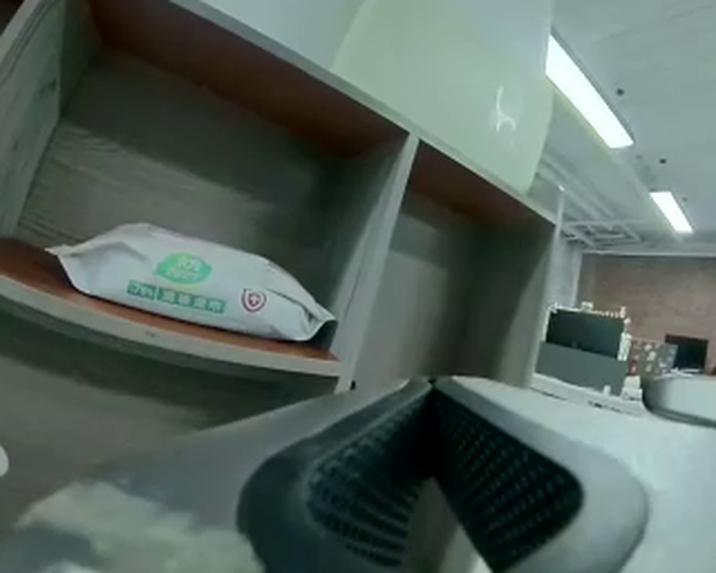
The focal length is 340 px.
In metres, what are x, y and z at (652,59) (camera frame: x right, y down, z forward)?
(1.806, -1.346, 1.279)

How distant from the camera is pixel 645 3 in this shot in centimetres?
95.7

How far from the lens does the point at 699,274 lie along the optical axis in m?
3.235

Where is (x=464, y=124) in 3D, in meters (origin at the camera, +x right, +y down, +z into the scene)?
(0.163, -0.252, 0.467)

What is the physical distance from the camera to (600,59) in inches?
58.27

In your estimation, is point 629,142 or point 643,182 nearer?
point 629,142

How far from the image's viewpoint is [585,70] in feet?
4.169

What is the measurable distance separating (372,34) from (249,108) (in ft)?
0.692

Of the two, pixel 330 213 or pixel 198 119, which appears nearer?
pixel 198 119

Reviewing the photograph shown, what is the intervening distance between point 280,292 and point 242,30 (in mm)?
200

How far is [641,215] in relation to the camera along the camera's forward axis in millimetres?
3303

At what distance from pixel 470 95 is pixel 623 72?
2.151m

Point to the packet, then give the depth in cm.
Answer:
(189, 278), 23.2 cm

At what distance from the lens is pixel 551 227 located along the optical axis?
39.2 centimetres

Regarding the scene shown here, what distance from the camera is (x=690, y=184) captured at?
7.679 ft

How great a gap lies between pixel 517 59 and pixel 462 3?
166 mm

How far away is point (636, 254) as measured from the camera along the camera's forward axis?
12.829 feet

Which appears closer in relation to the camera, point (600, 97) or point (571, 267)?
point (600, 97)
